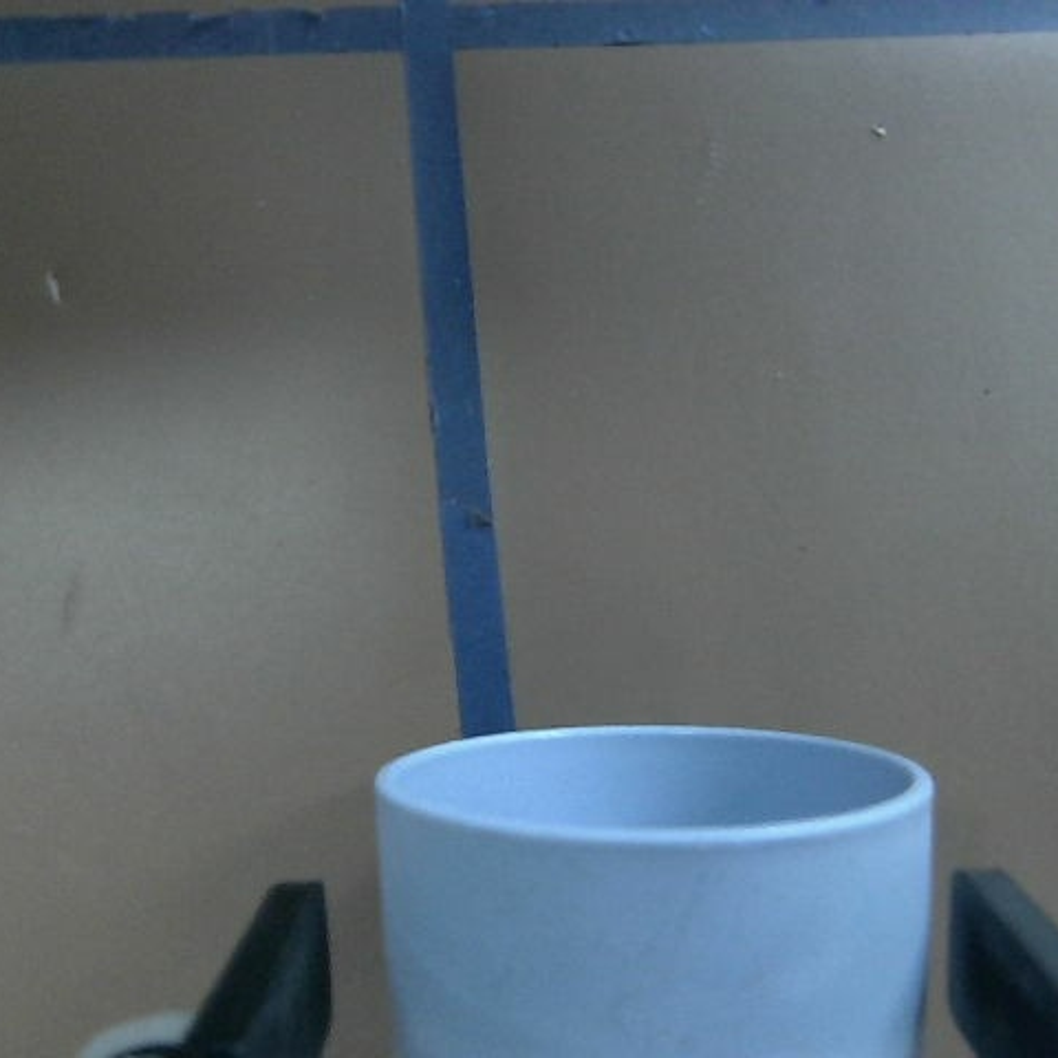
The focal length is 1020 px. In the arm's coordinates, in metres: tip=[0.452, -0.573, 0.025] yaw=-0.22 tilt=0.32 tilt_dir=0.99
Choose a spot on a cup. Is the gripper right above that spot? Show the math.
Cup: at (655, 880)
Where the gripper would land: (631, 900)
Error right in the picture ~ -0.002 m
Error up in the picture ~ 0.007 m
Picture right, in the arm's axes = (cos(yaw), sin(yaw)) = (cos(-0.22), sin(-0.22)) = (0.976, -0.218)
Picture up, in the arm's axes = (-sin(yaw), cos(yaw)) = (0.218, 0.976)
Move = error right * picture right + error up * picture up = -0.002 * (0.976, -0.218) + 0.007 * (0.218, 0.976) = (0.000, 0.007) m
Target = tip + move = (0.452, -0.573) + (0.000, 0.007) = (0.452, -0.566) m
Length of the move = sqrt(0.000**2 + 0.007**2) = 0.007 m
Lined up (within 0.02 m)? 0.007 < 0.02, so yes
